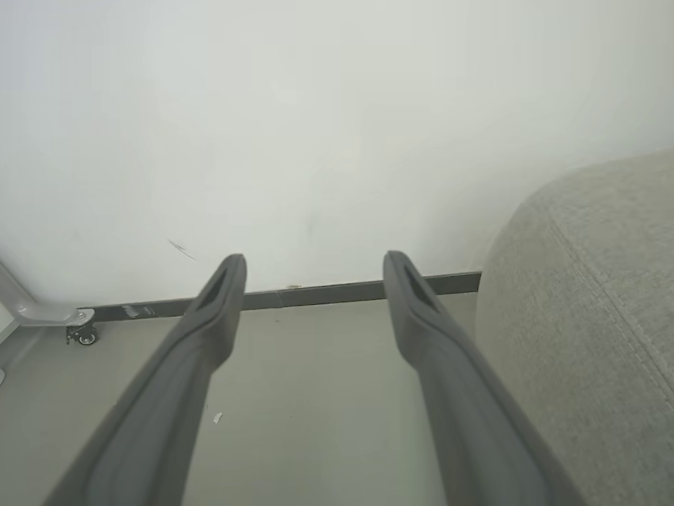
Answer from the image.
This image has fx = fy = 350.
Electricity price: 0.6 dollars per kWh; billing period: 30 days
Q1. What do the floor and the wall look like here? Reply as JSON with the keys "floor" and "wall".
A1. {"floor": "smooth, plain grey", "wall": "white with a dark baseboard"}

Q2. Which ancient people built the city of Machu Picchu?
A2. Machu Picchu was built by the Inca.

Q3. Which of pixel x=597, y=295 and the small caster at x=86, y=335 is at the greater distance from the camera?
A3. The small caster at x=86, y=335.

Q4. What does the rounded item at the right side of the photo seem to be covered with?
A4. It seems to be covered with a woven grey fabric that has a stitched seam.

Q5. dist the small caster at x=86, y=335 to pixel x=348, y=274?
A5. 589 mm.

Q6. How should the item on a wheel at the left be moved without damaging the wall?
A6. Roll it slowly away from the wall, and check first whether its wheel is locked.

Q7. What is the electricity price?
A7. 0.6 dollars per kWh

